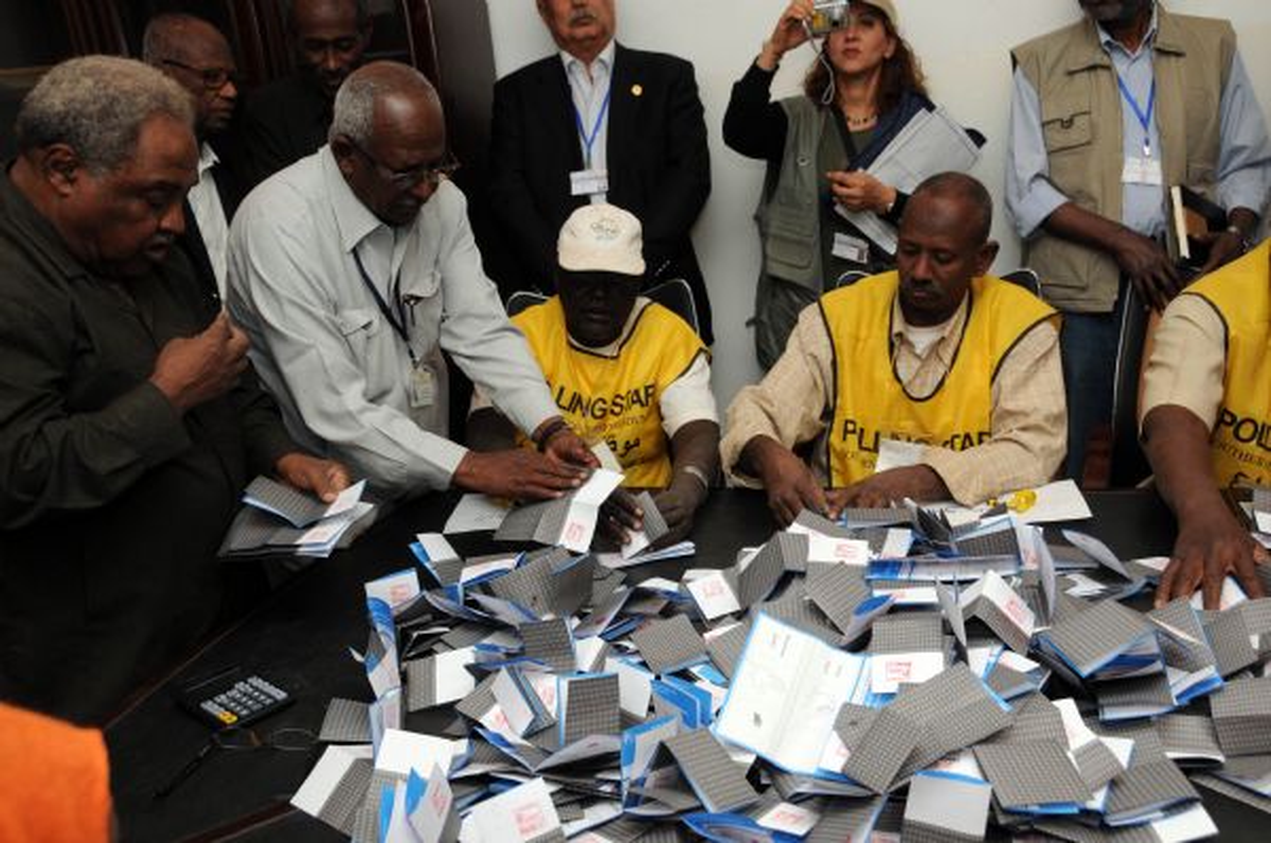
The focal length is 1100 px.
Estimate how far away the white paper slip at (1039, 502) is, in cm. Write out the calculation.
Edges: (998, 504), (1082, 493)
Actual span ≈ 16.9 cm
Span in the image = sqrt((1082 - 998)^2 + (504 - 493)^2) = 85 px
Depth = focal length * actual span / span in the image = 1100 * 16.9 / 85 = 218.7 cm
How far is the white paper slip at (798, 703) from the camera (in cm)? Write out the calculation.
Edges: (819, 638), (770, 763)
Actual span ≈ 18.5 cm
Span in the image = sqrt((819 - 770)^2 + (763 - 638)^2) = 134 px
Depth = focal length * actual span / span in the image = 1100 * 18.5 / 134 = 151.9 cm
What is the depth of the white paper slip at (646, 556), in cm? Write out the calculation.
Edges: (598, 563), (695, 548)
Actual span ≈ 18.3 cm
Span in the image = sqrt((695 - 598)^2 + (563 - 548)^2) = 98 px
Depth = focal length * actual span / span in the image = 1100 * 18.3 / 98 = 205.4 cm
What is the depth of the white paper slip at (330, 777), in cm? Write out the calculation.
Edges: (363, 745), (302, 812)
Actual span ≈ 11.9 cm
Span in the image = sqrt((363 - 302)^2 + (812 - 745)^2) = 91 px
Depth = focal length * actual span / span in the image = 1100 * 11.9 / 91 = 143.8 cm
